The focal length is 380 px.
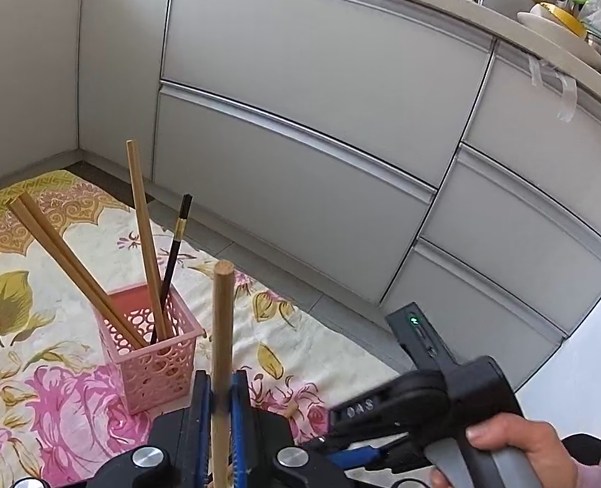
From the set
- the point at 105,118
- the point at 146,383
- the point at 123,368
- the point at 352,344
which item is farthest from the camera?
the point at 105,118

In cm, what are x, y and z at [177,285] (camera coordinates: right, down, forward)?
(-15.5, 5.2, 46.7)

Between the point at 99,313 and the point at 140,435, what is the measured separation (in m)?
0.124

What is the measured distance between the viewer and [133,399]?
29.6 centimetres

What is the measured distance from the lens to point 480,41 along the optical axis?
566 millimetres

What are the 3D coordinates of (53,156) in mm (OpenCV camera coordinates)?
(-829, -329, 1098)

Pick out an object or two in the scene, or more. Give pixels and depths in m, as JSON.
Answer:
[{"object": "pink basket", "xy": [156, 349], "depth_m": 0.270}, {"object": "wooden chopstick", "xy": [222, 331], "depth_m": 0.118}]

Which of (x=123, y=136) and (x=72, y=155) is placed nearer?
(x=123, y=136)

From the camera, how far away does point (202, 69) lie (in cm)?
84.3

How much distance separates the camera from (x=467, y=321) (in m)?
0.805

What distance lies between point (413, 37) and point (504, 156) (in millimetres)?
269

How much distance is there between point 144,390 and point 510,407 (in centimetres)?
29.1

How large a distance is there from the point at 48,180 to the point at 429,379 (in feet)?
2.170

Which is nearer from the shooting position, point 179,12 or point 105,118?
point 179,12

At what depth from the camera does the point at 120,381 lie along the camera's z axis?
28.0cm

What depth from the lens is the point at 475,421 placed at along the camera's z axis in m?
0.197

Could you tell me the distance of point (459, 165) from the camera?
0.687 meters

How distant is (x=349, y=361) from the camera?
442 millimetres
